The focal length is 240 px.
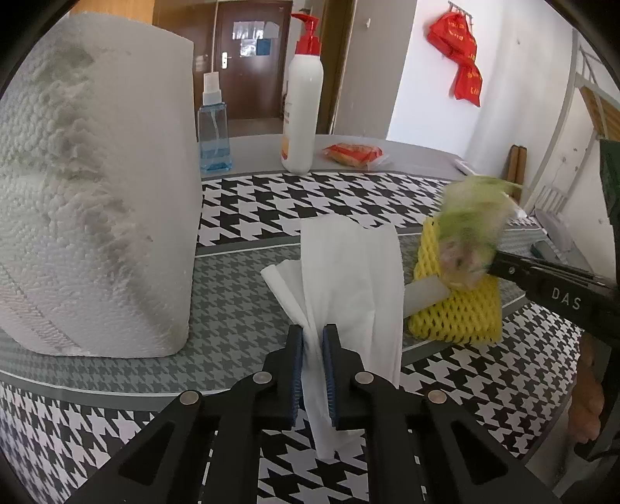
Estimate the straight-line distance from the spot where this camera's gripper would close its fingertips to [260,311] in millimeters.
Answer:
37

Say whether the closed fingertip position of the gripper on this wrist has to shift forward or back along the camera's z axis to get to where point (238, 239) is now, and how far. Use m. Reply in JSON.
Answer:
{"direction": "forward", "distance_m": 0.057}

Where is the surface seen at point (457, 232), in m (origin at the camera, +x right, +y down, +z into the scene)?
(0.084, -0.021, 0.117)

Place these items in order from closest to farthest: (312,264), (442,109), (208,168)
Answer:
(312,264), (208,168), (442,109)

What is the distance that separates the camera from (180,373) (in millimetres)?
112

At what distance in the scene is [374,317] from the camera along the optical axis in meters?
0.126

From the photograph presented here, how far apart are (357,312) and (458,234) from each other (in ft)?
0.244

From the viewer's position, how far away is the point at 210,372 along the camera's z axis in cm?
11.6

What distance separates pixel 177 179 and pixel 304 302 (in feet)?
0.358

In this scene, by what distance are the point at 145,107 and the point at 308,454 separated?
0.581 ft

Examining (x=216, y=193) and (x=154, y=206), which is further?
(x=216, y=193)

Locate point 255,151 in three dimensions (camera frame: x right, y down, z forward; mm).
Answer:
(-83, -173, 313)

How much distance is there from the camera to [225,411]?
0.059 m

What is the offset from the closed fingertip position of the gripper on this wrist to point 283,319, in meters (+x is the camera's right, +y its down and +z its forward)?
(-0.017, -0.004, 0.015)

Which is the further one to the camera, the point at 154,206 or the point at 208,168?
the point at 208,168

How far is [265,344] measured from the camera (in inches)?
5.24

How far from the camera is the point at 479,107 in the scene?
0.984m

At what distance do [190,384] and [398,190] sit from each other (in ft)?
0.972

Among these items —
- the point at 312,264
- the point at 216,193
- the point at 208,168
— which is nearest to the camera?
the point at 312,264

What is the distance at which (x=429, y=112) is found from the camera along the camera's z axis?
1.065 m

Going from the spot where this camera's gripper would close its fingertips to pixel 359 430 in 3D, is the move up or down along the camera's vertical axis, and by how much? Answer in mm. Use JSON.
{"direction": "down", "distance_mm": 48}

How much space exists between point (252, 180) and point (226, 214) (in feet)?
0.224

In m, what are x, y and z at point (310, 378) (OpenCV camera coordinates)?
(0.000, 0.053, 0.107)

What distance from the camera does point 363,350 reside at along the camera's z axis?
0.119 m

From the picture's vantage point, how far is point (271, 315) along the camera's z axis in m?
0.146

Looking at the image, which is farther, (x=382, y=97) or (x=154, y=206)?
(x=382, y=97)

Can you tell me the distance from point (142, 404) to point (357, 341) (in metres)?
0.130
